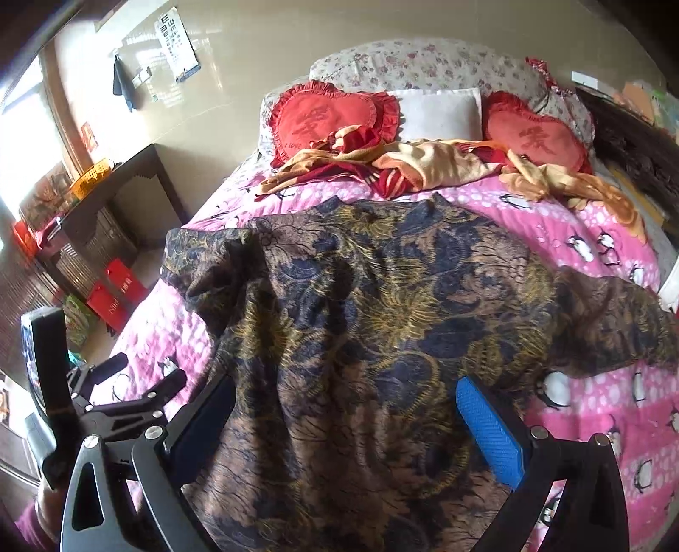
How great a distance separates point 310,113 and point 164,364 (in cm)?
78.4

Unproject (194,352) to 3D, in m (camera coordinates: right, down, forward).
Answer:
(-0.199, 0.070, 0.308)

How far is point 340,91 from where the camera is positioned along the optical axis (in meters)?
0.671

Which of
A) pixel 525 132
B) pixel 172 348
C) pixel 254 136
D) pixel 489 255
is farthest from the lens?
pixel 254 136

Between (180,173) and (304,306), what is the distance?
1.666 m

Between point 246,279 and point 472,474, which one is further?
point 246,279

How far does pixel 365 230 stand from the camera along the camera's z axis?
317mm

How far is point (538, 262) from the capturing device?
227 mm

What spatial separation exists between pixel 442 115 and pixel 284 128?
1.666ft

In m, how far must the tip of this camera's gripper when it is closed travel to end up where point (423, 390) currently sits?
0.109

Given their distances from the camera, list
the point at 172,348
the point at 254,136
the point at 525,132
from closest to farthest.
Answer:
the point at 172,348 → the point at 525,132 → the point at 254,136

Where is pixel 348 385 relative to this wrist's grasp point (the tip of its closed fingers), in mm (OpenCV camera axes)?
(5, 46, 118)

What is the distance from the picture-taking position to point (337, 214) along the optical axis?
0.331 m

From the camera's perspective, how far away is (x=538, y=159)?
0.522m

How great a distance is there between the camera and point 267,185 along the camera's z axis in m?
0.419

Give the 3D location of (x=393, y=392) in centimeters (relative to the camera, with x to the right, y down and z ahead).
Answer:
(4.7, 8.3, 22.3)

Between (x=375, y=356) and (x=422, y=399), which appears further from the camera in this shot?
(x=375, y=356)

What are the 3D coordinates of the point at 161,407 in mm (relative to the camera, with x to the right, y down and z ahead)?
(-133, 78, 147)

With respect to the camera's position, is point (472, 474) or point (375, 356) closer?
point (472, 474)

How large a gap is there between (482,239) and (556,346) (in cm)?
14.3

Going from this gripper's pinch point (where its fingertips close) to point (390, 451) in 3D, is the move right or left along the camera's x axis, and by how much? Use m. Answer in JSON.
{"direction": "right", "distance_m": 0.041}

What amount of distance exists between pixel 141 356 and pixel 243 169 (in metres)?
0.775

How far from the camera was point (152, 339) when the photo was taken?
320 mm

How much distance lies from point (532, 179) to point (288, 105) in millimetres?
791

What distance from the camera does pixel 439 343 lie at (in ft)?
0.745

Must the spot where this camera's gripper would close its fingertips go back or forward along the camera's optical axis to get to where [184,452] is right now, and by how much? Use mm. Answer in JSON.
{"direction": "back", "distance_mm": 65}

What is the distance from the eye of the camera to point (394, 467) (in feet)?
0.618
